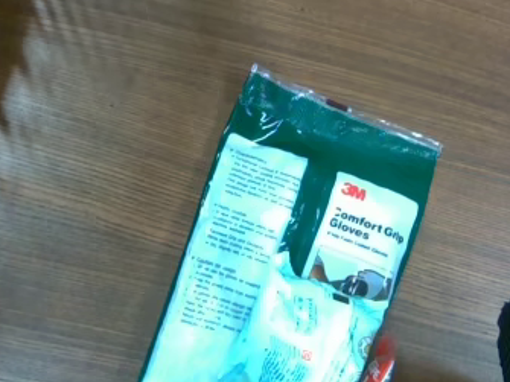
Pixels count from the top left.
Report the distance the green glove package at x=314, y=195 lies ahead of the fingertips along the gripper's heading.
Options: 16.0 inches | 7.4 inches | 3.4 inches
7.4 inches
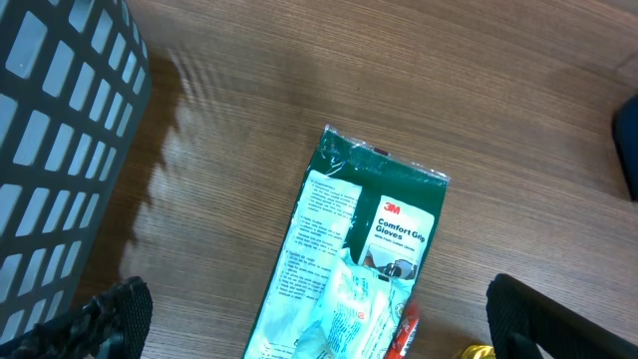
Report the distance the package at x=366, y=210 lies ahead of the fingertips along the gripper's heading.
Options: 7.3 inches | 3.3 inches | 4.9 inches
7.3 inches
